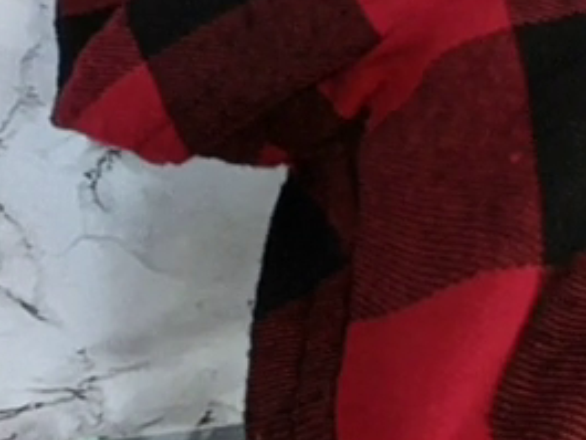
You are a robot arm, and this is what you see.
I need to know which of the surface at column 147, row 71 and the surface at column 3, row 149 is farther from the camera.
A) the surface at column 3, row 149
B) the surface at column 147, row 71
A)

Find the distance between the surface at column 102, row 180 and the camera.
A) 31.2 cm
B) 21.3 cm
B)

depth check: the surface at column 253, row 40 vs the surface at column 29, row 403, which is farther
A) the surface at column 29, row 403
B) the surface at column 253, row 40
A)

Depth of the surface at column 27, row 38 from the viewer?
A) 20.3 cm
B) 9.4 cm
A)

